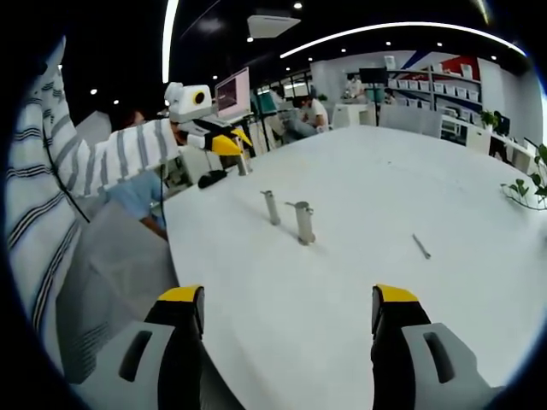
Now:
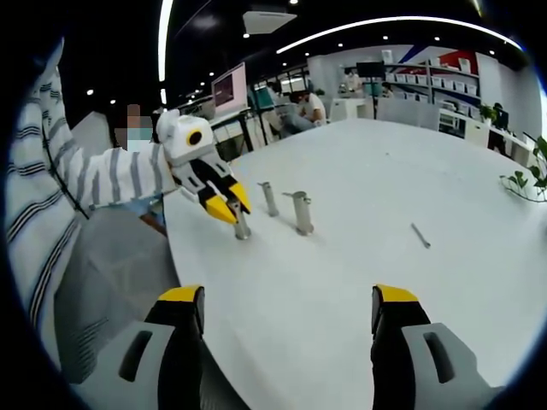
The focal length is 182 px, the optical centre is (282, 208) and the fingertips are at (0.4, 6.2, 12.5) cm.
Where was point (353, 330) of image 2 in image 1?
[352, 334]
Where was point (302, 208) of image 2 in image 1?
[304, 219]
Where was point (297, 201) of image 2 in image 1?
[300, 211]
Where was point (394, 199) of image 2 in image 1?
[395, 208]
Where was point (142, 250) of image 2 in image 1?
[142, 254]
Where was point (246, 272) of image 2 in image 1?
[247, 279]
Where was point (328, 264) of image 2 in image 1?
[329, 273]
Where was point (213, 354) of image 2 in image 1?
[212, 358]
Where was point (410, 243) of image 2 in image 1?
[411, 253]
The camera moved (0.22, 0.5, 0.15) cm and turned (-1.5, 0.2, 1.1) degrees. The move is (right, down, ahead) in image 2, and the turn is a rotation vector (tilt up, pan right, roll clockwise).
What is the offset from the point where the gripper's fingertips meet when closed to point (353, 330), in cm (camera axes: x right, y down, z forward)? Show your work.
Match in image 1: (352, 334)
Lens distortion: too large to triangulate
Depth ≈ 13.8 cm
Right of the camera ≈ 6.9 cm
Down from the camera ≈ 12.0 cm
From the fingertips = (right, down, depth) − fingertips = (6.9, 12.0, 13.8) − (0.4, 6.2, 12.5) = (6.5, 5.8, 1.3) cm
Between the fingers? no
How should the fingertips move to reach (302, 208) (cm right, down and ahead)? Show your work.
Match in image 1: (304, 219)
Lens distortion: small
Corrected for the turn = (304, 219) rotated by (1.5, -0.2, -1.1) degrees = (303, 214)
Disparity in y = 214 − 208 = 6 px, too small to triangulate
Depth ≈ 24.3 cm
Right of the camera = (x − centre x) × depth ÷ focal length = (302 − 282) × 24.3 ÷ 182 = 2.7 cm
Down from the camera = (y − centre y) × depth ÷ focal length = (208 − 208) × 24.3 ÷ 182 = 0.0 cm
From the fingertips = (right, down, depth) − fingertips = (2.7, 0.0, 24.3) − (0.4, 6.2, 12.5) = (2.3, -6.2, 11.8) cm
Between the fingers? no
